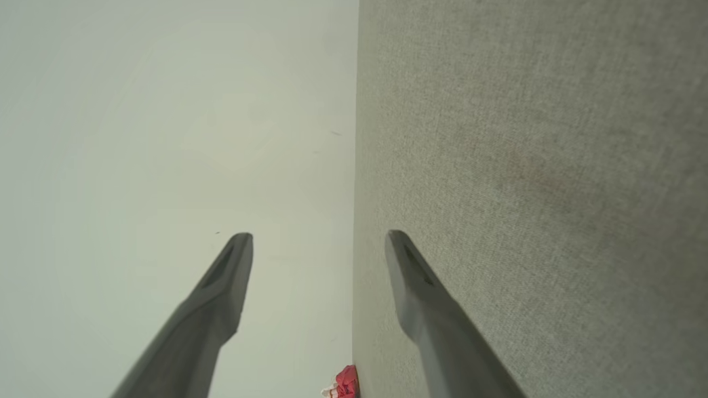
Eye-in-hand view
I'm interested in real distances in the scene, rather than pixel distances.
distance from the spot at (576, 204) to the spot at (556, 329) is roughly 5.3 centimetres
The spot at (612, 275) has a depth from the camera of 11.2 centimetres.
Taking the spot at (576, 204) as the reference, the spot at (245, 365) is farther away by 75.6 centimetres.
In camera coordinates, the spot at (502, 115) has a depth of 15.1 centimetres.
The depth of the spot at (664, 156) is 9.6 centimetres.
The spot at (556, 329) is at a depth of 13.4 centimetres.
